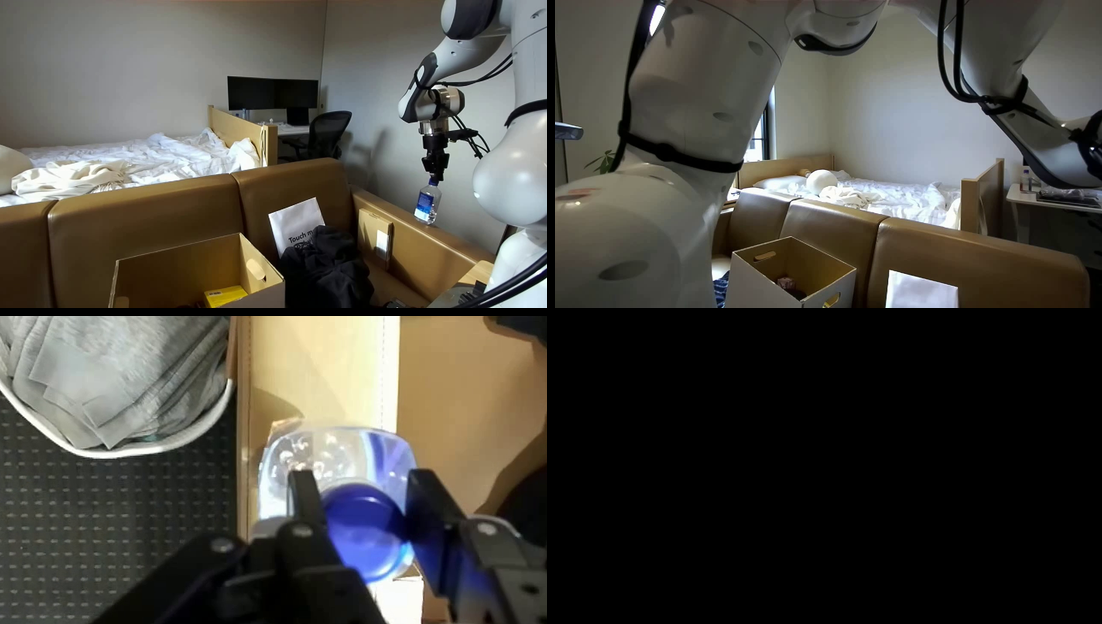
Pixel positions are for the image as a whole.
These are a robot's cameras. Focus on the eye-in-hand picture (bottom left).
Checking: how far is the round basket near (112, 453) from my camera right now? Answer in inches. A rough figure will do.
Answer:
29
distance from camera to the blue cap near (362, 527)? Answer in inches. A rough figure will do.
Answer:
7
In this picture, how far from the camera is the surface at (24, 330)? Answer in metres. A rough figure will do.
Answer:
0.71
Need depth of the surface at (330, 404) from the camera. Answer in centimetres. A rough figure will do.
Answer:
36
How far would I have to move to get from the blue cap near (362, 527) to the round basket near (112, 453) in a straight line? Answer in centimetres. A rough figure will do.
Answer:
61
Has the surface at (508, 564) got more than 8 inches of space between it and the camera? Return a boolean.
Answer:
false
